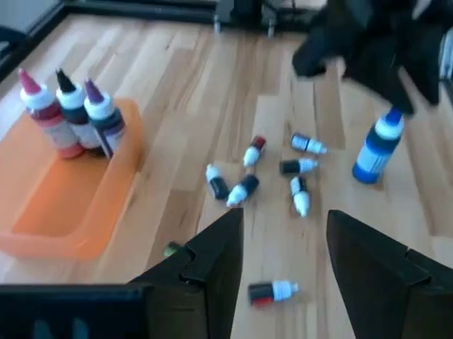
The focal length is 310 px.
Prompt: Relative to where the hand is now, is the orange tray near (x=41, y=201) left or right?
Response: left

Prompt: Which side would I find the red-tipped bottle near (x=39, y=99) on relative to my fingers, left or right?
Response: left

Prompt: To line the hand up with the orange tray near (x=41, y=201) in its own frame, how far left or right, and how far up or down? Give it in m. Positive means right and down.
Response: (-0.270, 0.098)

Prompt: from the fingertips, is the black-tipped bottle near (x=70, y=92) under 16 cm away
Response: No

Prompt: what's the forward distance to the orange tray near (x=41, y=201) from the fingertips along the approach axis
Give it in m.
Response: 0.223

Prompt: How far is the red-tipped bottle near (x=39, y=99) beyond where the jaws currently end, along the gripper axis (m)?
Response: 0.233

